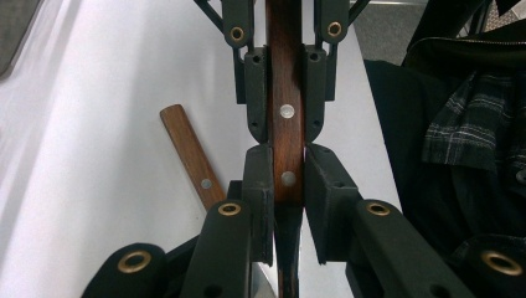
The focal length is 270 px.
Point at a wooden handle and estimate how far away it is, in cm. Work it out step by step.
Location: (176, 121)
Edges: (182, 160), (202, 151)
Apparent span = √((202 - 182)² + (160 - 151)²) = 22 px
Actual span ≈ 1.4 cm
Depth = focal length × actual span / apparent span = 270 × 1.4 / 22 = 17.2 cm
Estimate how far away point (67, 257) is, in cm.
15.3
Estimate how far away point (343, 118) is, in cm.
19.6
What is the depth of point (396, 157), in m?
0.28
